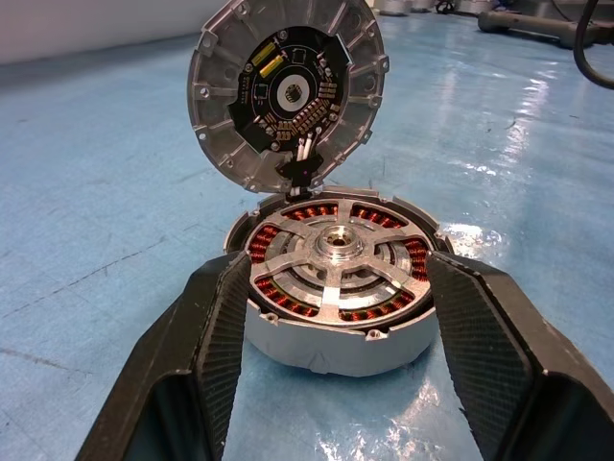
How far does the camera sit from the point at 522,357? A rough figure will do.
The camera is 6 centimetres from the point at 522,357.

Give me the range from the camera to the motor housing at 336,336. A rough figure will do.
That's 12 centimetres.

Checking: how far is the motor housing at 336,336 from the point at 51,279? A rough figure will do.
I'd say 15 centimetres.

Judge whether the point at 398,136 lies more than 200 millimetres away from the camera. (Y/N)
Y

